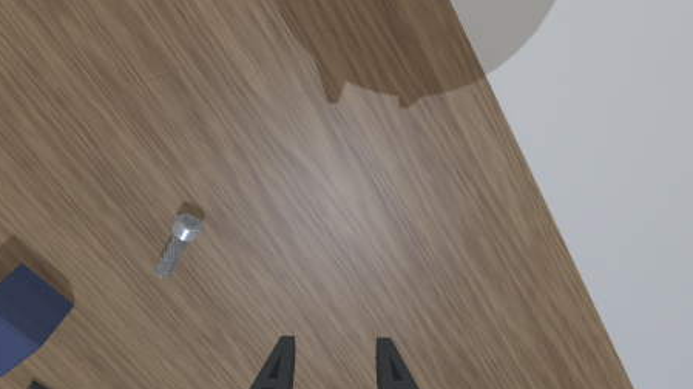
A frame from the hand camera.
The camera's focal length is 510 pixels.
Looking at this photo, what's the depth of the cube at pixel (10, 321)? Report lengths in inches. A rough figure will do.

approximately 7 inches

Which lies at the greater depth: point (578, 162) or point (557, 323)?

point (557, 323)

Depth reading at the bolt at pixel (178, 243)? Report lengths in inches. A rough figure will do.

approximately 7 inches

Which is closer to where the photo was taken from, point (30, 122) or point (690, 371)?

point (30, 122)

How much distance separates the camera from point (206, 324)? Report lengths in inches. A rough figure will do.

approximately 8 inches

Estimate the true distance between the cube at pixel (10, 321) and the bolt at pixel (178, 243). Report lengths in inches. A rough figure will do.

approximately 3 inches

